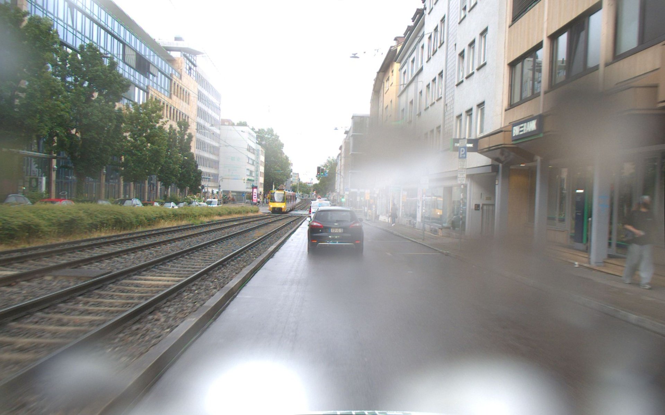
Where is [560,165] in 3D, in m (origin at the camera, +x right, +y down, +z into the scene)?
(7.11, -1.18, 17.81)

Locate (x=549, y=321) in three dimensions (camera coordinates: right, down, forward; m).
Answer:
(2.91, 1.53, 7.66)

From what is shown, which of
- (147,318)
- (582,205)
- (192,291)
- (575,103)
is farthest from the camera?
(582,205)

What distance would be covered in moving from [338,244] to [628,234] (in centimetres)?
828

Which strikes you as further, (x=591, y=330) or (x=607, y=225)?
(x=607, y=225)

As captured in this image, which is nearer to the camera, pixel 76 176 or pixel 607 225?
pixel 607 225

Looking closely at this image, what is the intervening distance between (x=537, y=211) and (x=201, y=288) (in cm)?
1110

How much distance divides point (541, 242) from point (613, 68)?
5.73 meters

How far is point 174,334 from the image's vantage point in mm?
6000

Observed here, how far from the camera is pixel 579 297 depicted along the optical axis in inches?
368

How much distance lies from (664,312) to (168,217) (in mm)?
27253

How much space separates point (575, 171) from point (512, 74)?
5048mm

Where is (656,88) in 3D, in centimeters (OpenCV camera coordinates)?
(569, -196, 998)

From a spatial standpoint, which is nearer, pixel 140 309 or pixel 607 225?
pixel 140 309

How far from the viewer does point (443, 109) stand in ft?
96.3

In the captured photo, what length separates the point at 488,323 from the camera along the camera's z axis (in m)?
7.41

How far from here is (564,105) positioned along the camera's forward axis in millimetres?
14850

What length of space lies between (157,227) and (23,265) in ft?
49.6

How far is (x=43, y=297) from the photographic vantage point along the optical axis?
784 centimetres

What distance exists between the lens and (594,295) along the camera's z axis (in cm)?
922

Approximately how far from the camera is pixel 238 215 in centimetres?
5540

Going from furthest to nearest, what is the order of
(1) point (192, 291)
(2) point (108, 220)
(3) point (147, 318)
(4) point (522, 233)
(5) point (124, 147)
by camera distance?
(5) point (124, 147) → (2) point (108, 220) → (4) point (522, 233) → (1) point (192, 291) → (3) point (147, 318)

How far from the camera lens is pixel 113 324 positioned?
21.4 feet
